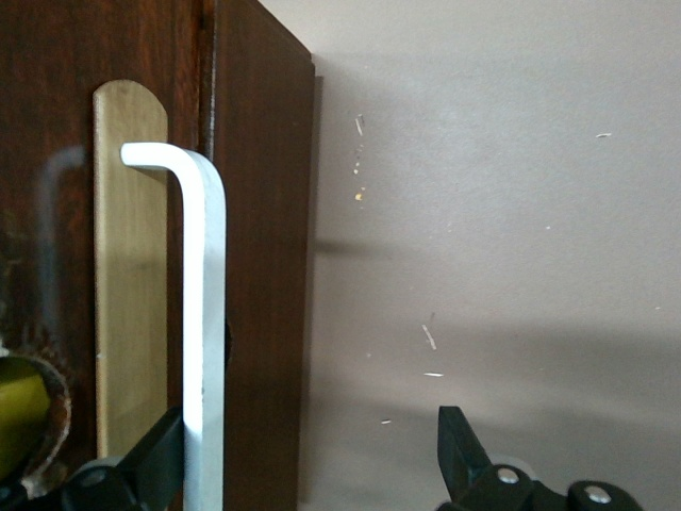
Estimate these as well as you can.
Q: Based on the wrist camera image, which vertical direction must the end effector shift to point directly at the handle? Go up to aim at the handle.
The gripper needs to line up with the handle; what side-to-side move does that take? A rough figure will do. From here, 3 centimetres to the left.
